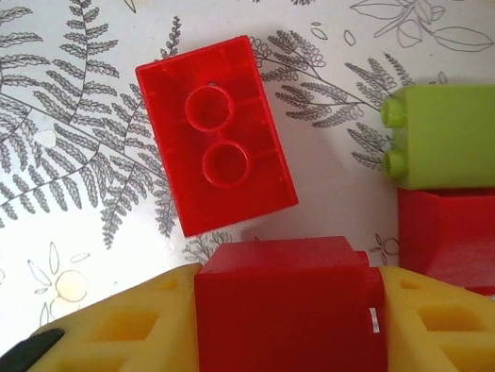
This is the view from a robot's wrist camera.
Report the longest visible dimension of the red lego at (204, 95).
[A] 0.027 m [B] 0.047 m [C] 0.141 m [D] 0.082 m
B
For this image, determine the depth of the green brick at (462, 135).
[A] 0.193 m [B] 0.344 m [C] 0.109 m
C
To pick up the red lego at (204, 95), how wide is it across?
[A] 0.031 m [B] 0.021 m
A
